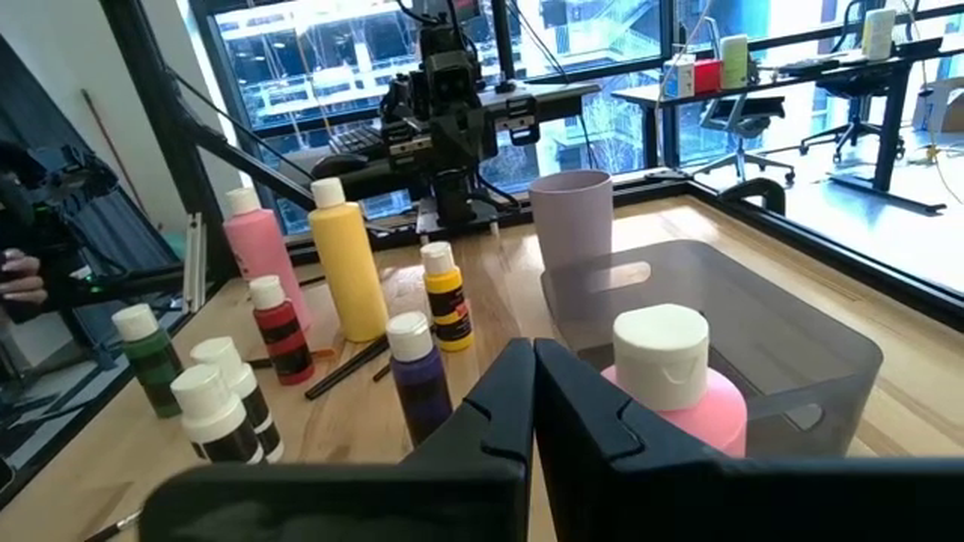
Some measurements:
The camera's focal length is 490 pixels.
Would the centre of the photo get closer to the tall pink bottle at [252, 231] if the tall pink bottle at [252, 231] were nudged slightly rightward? yes
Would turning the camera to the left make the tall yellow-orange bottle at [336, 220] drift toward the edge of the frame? no
